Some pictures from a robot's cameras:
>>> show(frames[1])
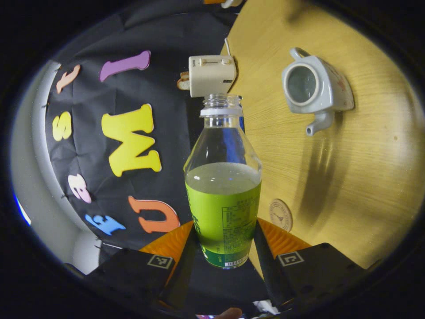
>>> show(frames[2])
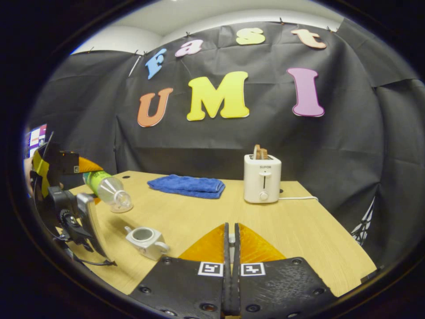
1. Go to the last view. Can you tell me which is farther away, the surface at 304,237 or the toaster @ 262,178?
the toaster @ 262,178
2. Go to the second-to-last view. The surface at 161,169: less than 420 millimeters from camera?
nope
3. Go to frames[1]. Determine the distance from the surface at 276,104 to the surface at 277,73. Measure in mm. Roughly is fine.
71 millimeters
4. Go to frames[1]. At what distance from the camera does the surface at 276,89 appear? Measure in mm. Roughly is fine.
213 millimeters
